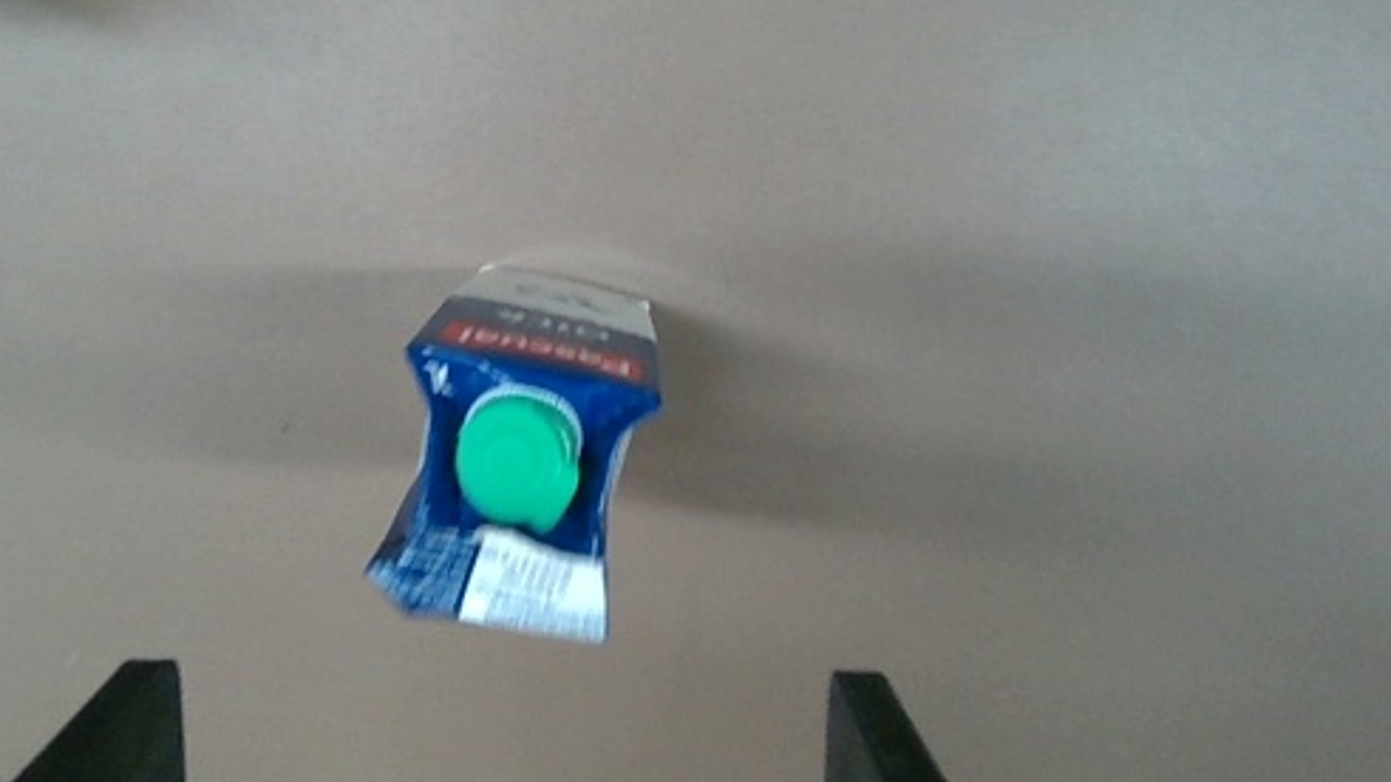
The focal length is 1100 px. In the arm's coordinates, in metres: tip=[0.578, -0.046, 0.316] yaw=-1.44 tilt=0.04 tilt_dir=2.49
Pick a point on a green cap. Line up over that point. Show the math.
Green cap: at (519, 443)
Going straight down, the gripper lands at: (549, 500)
Offset right in the picture ≈ -0.007 m
Offset up in the picture ≈ 0.015 m
Picture right, in the arm's axes = (cos(yaw), sin(yaw)) = (cos(-1.44), sin(-1.44)) = (0.130, -0.991)
Picture up, in the arm's axes = (-sin(yaw), cos(yaw)) = (0.991, 0.130)
Move = offset right · picture right + offset up · picture up = -0.007 · (0.130, -0.991) + 0.015 · (0.991, 0.130) = (0.014, 0.009) m
Target = tip + move = (0.578, -0.046) + (0.014, 0.009) = (0.592, -0.037) m
Length of the move = √(0.014² + 0.009²) = 0.017 m
Lined up to begin with (within 0.02 m)? 0.017 < 0.02, so yes
